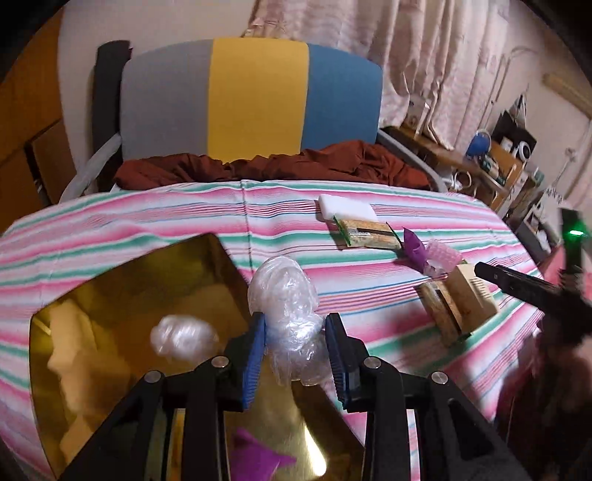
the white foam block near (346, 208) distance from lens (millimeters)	364
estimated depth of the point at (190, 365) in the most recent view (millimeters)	191
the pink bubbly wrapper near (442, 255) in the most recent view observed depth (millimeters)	318
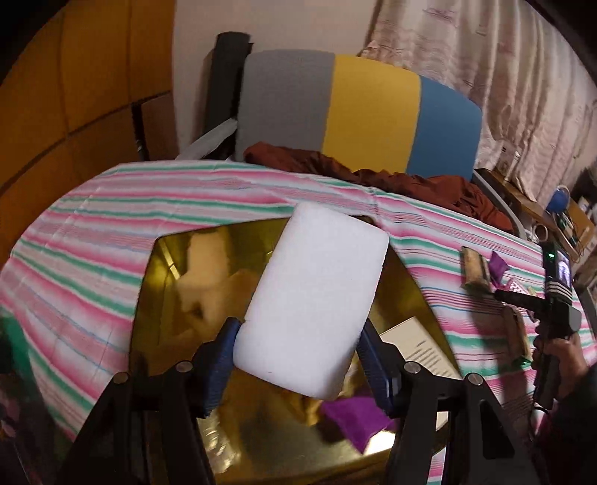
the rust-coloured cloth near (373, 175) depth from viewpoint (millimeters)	476
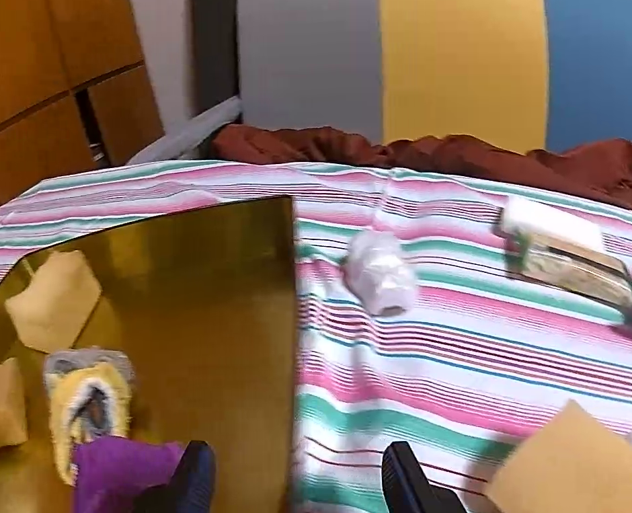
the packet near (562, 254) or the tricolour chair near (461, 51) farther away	tricolour chair
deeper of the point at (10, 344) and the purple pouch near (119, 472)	point at (10, 344)
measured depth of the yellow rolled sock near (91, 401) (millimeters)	177
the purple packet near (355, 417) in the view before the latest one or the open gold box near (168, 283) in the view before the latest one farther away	open gold box
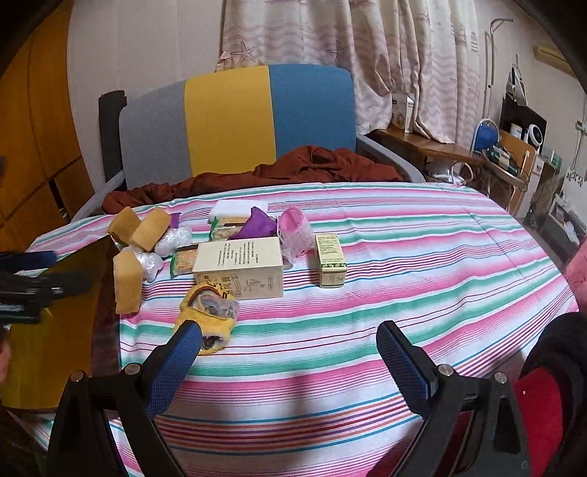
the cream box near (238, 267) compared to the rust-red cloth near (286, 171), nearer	cream box
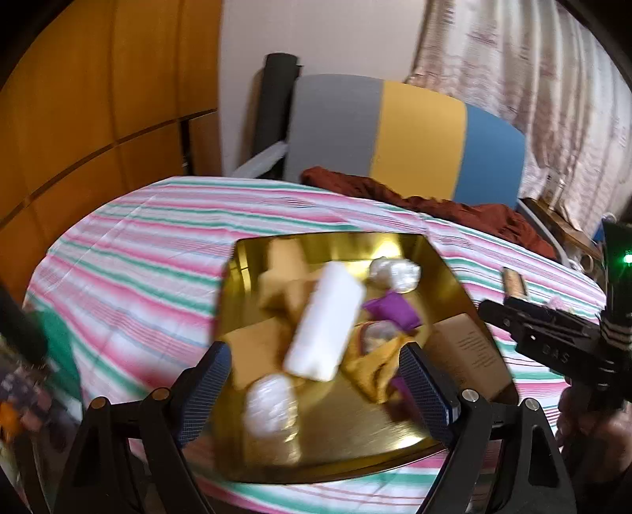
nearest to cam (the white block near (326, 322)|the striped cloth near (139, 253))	white block
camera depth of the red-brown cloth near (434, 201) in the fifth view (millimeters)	521
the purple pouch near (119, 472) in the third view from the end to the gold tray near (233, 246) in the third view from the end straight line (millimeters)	220
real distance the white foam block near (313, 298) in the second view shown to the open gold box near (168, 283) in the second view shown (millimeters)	223
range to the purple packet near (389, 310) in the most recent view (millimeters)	261
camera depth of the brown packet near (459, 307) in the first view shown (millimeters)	268
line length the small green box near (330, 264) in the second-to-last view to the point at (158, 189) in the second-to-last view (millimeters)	535
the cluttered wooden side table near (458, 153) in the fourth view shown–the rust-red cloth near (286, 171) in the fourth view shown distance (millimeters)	903
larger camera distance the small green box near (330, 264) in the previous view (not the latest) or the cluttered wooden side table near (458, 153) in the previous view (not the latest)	cluttered wooden side table
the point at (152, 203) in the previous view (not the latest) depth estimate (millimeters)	547
